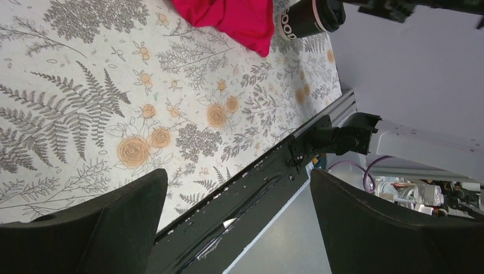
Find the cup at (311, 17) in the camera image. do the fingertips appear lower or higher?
lower
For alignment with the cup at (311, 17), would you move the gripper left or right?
right
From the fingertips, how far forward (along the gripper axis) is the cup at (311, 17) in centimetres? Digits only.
40.1
